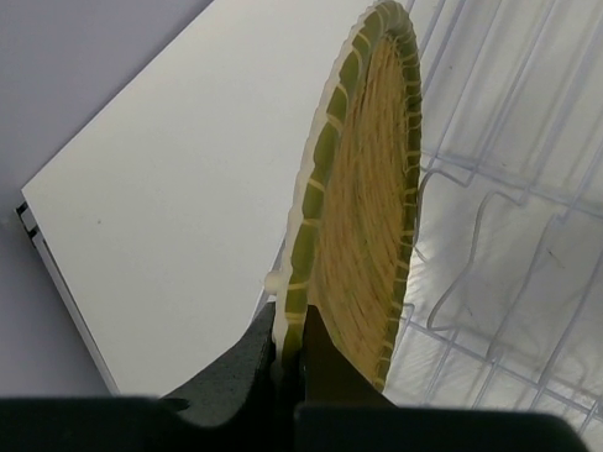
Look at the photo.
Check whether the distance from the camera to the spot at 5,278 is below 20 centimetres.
No.

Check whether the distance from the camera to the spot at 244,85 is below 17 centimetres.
No.

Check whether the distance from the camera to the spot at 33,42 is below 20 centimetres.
No.

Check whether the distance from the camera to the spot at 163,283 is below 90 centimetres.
Yes.

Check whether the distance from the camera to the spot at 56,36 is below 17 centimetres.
No.

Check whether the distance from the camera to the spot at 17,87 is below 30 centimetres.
No.

